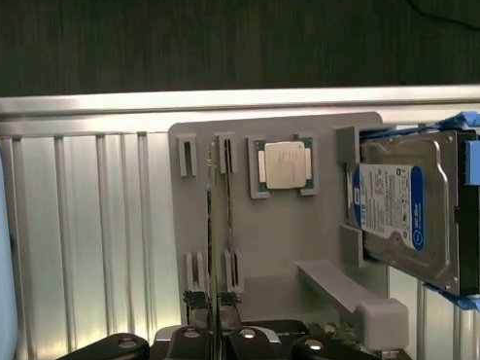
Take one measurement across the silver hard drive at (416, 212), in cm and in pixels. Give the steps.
Physical size ≈ 9.9 cm
Edges: (412, 134), (420, 279)
Size in pixels = √((420 - 412)² + (279 - 134)²) = 145 px
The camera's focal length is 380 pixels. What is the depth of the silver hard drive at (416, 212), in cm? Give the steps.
Depth = focal length · physical size / size in pixels = 380 · 9.9 / 145 = 25.9 cm
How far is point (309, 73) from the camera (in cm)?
121.2
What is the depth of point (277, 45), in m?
1.203
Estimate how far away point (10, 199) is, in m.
0.367
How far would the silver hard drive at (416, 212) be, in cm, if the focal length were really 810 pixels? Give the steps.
Depth = focal length · physical size / size in pixels = 810 · 9.9 / 145 = 55.3 cm
